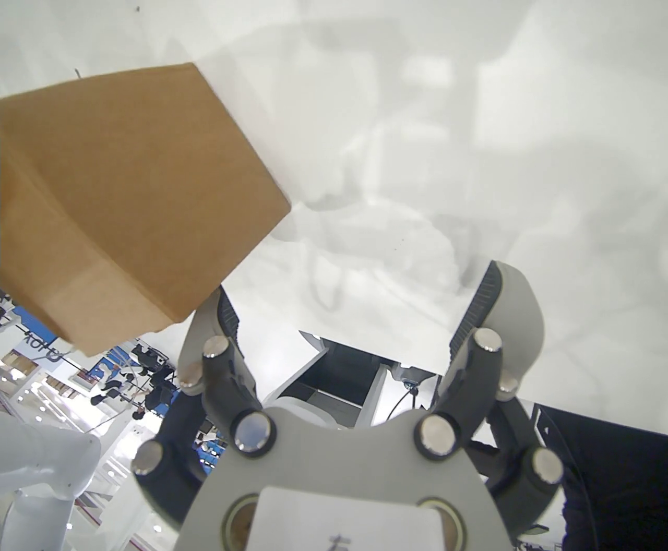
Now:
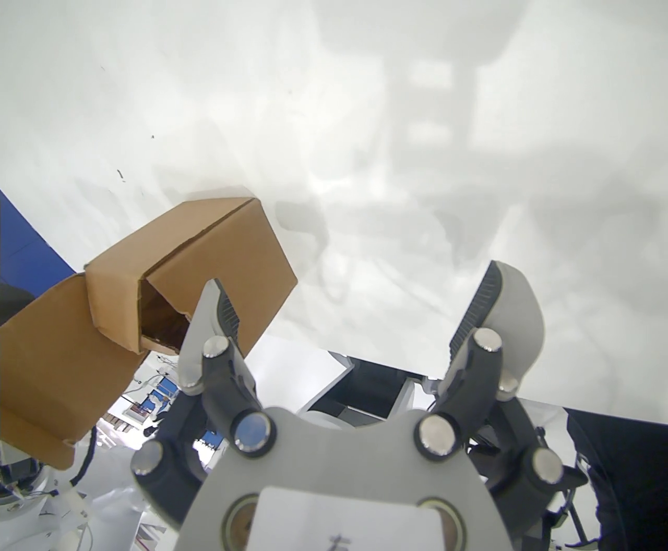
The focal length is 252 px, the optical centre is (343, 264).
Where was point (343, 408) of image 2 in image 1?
[313, 392]
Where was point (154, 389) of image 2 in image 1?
[104, 357]
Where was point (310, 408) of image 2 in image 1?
[282, 393]
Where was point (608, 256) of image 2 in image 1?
out of view
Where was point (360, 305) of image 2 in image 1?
[402, 293]
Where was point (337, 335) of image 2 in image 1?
[352, 325]
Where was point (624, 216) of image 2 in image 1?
out of view
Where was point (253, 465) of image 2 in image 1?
on the gripper
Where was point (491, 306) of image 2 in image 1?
on the gripper
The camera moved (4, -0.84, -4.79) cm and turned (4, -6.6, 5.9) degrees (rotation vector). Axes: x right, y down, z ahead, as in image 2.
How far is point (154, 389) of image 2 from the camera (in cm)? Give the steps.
Same point in image 1: (104, 357)
Lens distortion: too large to triangulate
Depth by eye ≈ 328.2 cm
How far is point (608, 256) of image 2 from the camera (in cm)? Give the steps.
Same point in image 1: out of view, so can't triangulate
Depth by eye ≈ 10.4 cm
